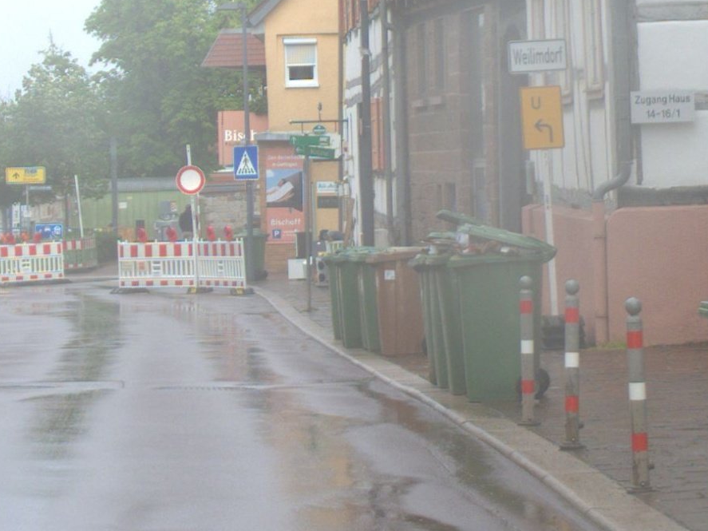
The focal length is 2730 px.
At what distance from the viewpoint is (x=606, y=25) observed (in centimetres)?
2808

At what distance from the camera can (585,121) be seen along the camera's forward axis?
2736 centimetres

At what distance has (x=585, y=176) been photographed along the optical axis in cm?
3033

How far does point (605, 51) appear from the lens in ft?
91.6

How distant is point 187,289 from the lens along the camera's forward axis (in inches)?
2210

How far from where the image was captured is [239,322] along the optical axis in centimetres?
5502
